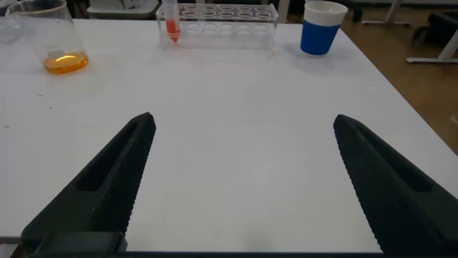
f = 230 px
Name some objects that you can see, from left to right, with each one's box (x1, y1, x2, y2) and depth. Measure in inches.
1. glass beaker: [6, 0, 88, 74], 14.4 in
2. clear plastic tube rack: [157, 4, 278, 51], 19.4 in
3. test tube with red liquid: [162, 0, 180, 42], 18.3 in
4. blue and white cup: [301, 1, 348, 56], 17.1 in

